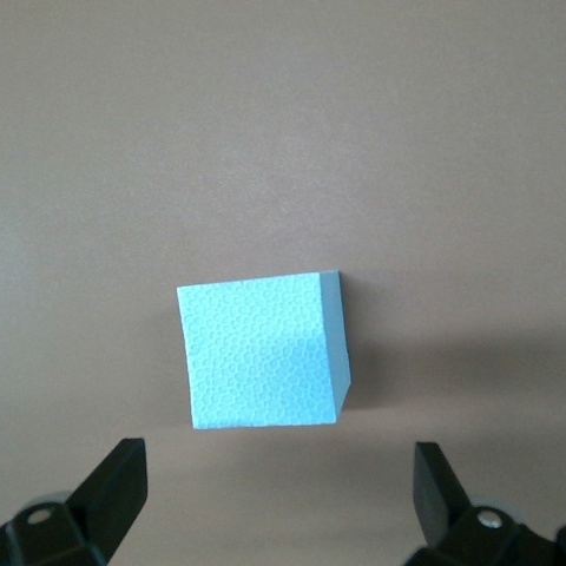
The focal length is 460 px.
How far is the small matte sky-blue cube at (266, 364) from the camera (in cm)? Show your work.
True size ~ 5.8 cm
Endpoints: (258, 279), (273, 425)
Apparent size = sqrt((273 - 258)**2 + (425 - 279)**2) = 147 px
Distance from the camera = focal length * true size / apparent size = 460 * 5.8 / 147 = 18.1 cm
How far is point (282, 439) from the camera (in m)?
0.24
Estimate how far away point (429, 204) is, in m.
0.23
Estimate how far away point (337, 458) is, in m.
0.24
